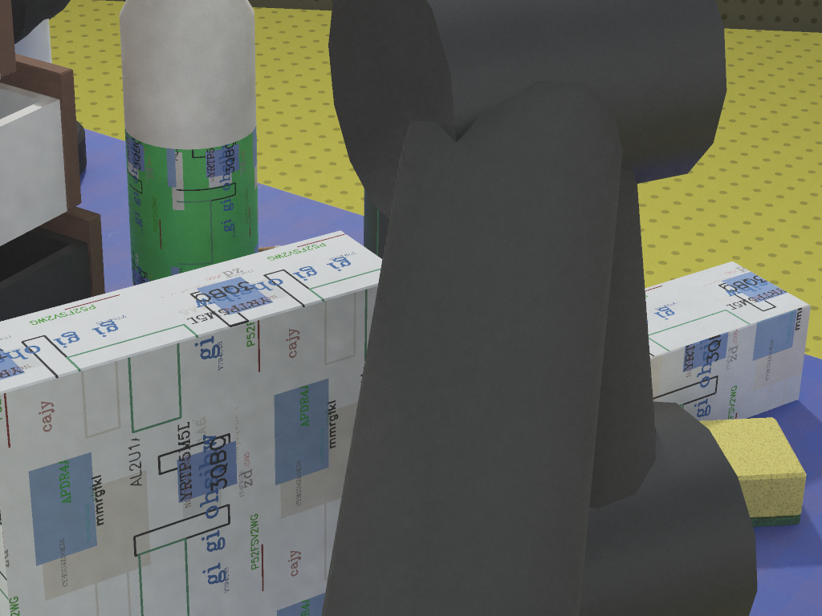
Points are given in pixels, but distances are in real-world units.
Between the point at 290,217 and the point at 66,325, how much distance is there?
743mm

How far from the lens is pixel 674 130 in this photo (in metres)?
0.760

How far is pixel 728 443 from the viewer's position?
121.1cm

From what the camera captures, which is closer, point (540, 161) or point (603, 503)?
point (540, 161)

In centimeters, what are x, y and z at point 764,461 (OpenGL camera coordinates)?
(21.3, -9.2, -119.3)

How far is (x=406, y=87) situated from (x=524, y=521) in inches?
7.48

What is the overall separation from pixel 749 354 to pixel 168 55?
0.420m

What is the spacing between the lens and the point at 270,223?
5.110 feet

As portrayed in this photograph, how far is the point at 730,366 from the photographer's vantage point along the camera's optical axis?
1.276 meters

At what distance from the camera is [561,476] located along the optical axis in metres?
0.649

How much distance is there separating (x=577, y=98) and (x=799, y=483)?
20.55 inches

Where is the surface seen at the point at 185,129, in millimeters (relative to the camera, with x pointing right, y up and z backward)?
(-146, 116, -1287)

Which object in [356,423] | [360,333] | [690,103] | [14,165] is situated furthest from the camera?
[14,165]

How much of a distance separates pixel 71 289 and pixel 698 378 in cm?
41.7

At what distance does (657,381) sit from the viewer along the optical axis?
1242mm

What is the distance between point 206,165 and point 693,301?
1.088 ft

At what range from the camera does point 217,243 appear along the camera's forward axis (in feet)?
4.367

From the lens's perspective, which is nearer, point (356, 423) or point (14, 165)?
point (356, 423)

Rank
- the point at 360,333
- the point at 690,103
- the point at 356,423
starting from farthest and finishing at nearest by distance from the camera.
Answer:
the point at 360,333, the point at 690,103, the point at 356,423

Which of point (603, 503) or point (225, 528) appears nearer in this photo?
point (603, 503)

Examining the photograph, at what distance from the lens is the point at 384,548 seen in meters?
0.625

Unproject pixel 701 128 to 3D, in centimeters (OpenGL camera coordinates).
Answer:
(11.2, 6.9, -76.7)

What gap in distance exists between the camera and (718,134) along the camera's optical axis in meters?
3.680
